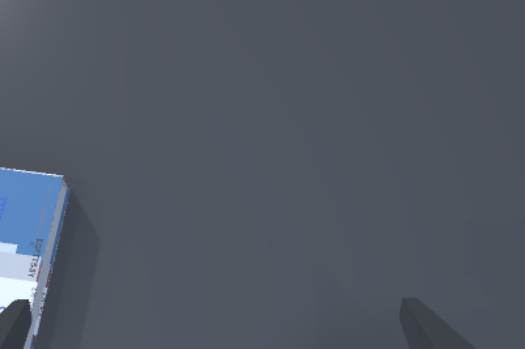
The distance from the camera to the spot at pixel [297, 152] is 340 millimeters.
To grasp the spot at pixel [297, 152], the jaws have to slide right.
